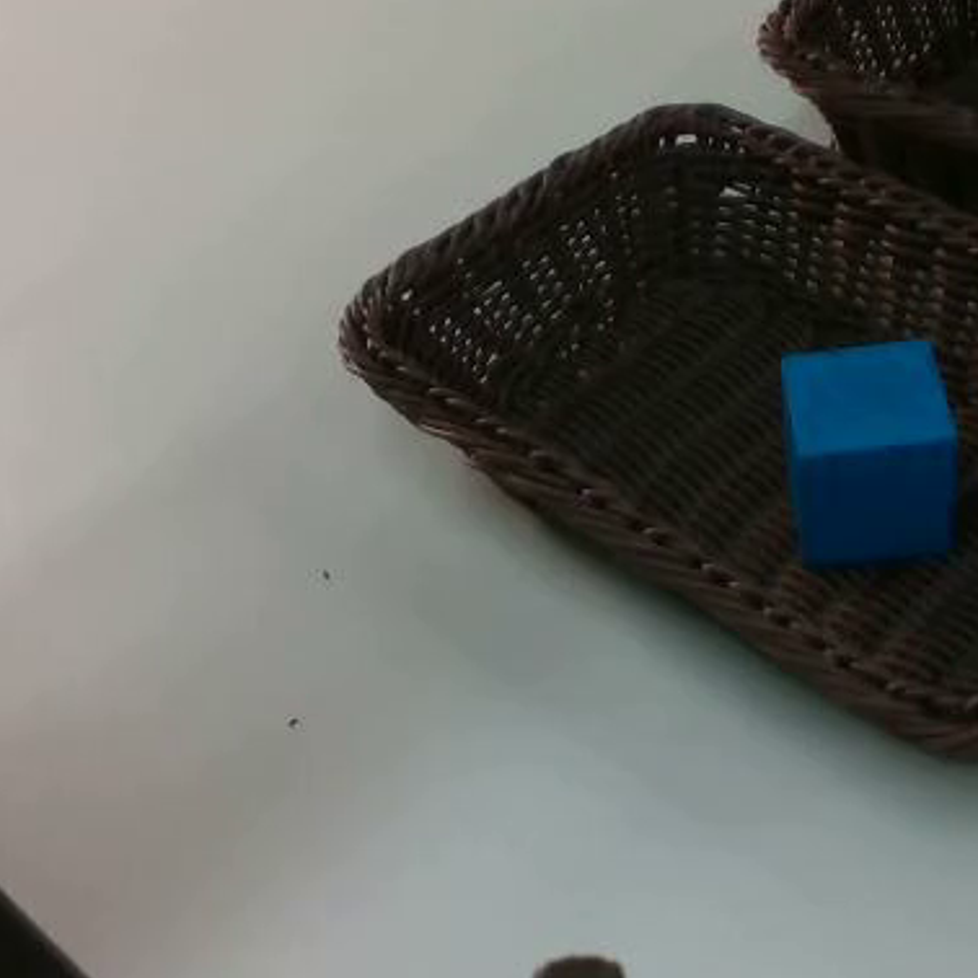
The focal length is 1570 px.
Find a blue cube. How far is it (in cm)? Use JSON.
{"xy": [868, 415], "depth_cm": 48.7}
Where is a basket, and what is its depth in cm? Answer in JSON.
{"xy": [591, 332], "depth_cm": 59.9}
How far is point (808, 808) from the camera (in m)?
0.47
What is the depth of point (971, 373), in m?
0.56
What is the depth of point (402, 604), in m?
0.53
